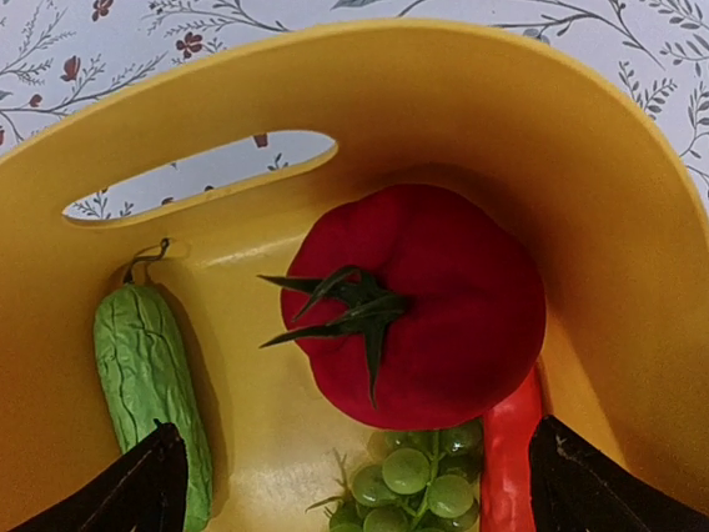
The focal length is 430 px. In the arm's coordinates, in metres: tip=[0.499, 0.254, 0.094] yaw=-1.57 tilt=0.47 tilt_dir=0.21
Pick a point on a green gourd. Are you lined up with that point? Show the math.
Green gourd: at (150, 372)
Where the gripper would land: (364, 413)
Offset right in the image ≈ -0.087 m
Offset up in the image ≈ -0.002 m
Image right, in the arm's axes = (cos(yaw), sin(yaw)) = (cos(-1.57), sin(-1.57)) = (0.001, -1.000)
Image up, in the arm's axes = (-sin(yaw), cos(yaw)) = (1.000, 0.001)
Move = offset right × image right + offset up × image up = -0.087 × (0.001, -1.000) + (-0.002) × (1.000, 0.001) = (-0.002, 0.087) m
Goal = tip + move = (0.499, 0.254) + (-0.002, 0.087) = (0.497, 0.341) m
Distance to move = √((-0.002)² + 0.087²) = 0.087 m
Lined up (within 0.02 m)? 0.087 ≥ 0.02, so no
